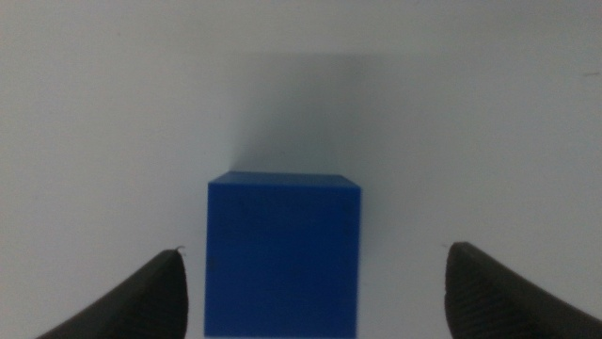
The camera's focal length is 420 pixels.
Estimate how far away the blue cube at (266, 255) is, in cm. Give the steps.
Physical size ≈ 5.3 cm
Edges: (206, 254), (358, 259)
Size in the image = √((358 - 206)² + (259 - 254)²) = 152 px
Depth = focal length · physical size / size in the image = 420 · 5.3 / 152 = 14.6 cm
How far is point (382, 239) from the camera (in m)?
0.19
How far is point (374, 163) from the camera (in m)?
0.19
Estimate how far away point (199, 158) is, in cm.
18.4
